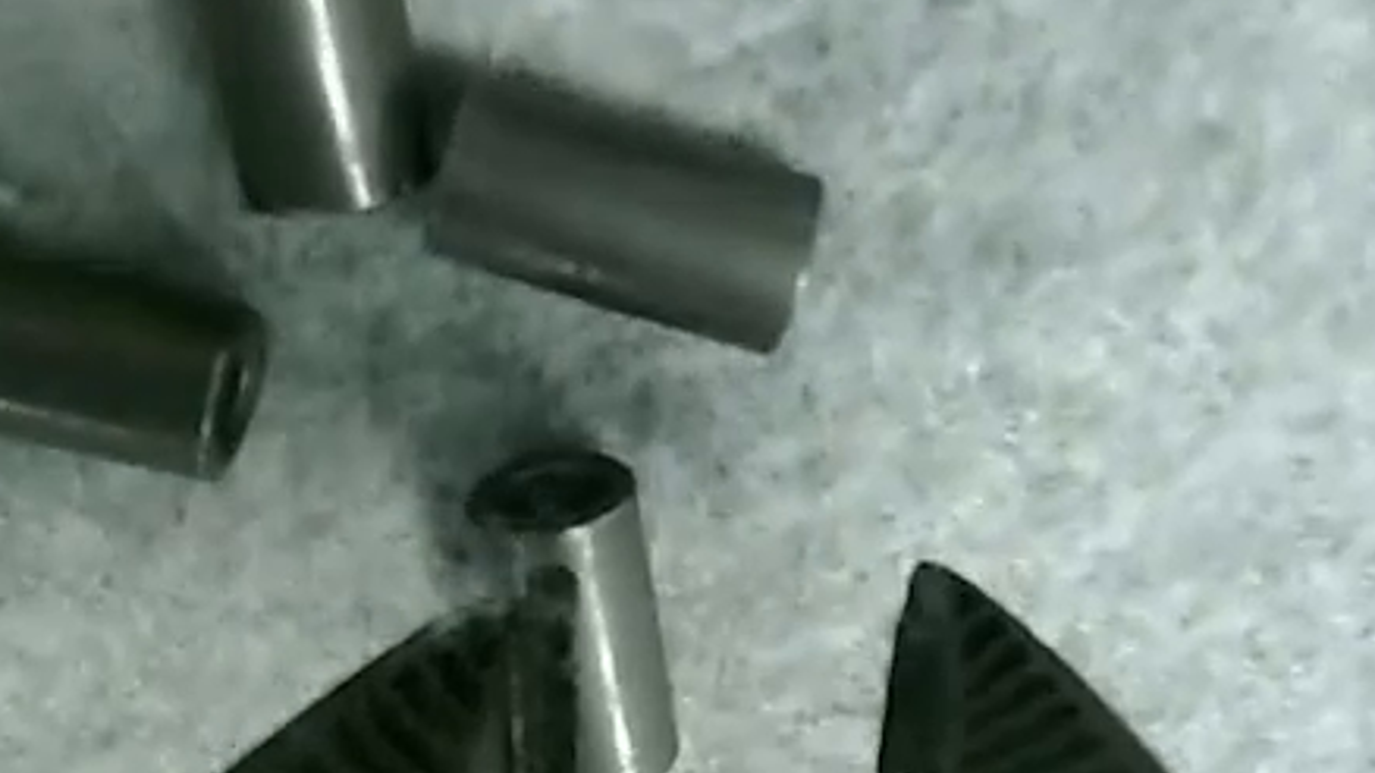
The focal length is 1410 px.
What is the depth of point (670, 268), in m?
0.13
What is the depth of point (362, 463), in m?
0.15
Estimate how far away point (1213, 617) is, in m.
0.15
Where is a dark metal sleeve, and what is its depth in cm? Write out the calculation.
Pixel: (4, 344)
Endpoints: (39, 440), (77, 265)
Size in pixels = sqrt((77 - 39)**2 + (440 - 265)**2) = 179 px
Real size ~ 1.7 cm
Distance from the camera = focal length * real size / size in pixels = 1410 * 1.7 / 179 = 13.4 cm
